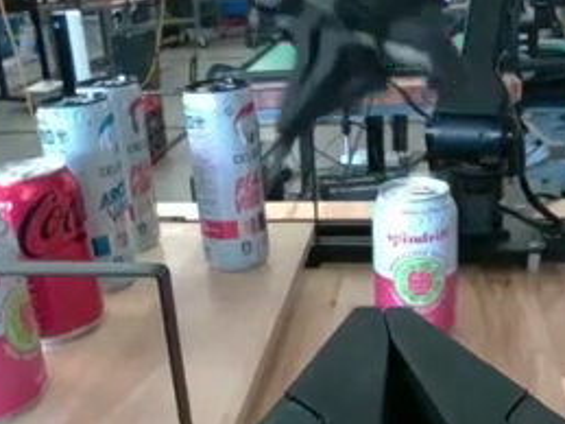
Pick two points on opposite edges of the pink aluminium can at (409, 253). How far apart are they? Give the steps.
True span ≈ 6.3 cm
Edges: (374, 253), (457, 253)
Span in pixels = 457 − 374 = 83 px
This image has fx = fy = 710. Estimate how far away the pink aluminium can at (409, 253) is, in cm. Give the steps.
Distance from the camera = focal length × true span / span in pixels = 710 × 6.3 / 83 = 53.9 cm
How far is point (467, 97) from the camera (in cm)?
64.3
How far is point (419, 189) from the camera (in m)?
0.537
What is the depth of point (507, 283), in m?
0.661
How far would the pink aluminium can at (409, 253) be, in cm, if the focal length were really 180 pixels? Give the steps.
Distance from the camera = focal length × true span / span in pixels = 180 × 6.3 / 83 = 13.7 cm
